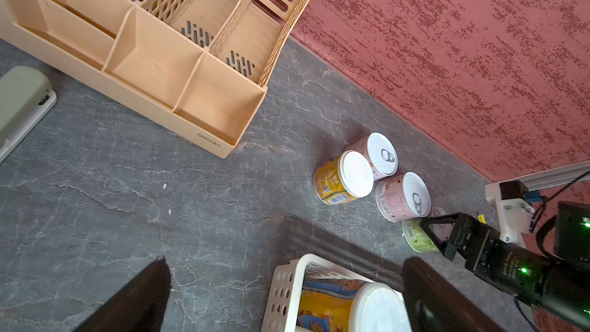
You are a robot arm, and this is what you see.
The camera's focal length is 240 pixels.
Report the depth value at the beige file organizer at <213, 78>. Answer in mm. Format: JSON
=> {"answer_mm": 308}
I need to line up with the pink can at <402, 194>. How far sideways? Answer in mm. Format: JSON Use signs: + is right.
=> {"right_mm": 202}
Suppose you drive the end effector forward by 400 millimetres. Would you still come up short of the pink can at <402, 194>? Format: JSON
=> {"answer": false}
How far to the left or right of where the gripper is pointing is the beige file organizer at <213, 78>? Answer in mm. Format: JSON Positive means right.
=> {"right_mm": -92}
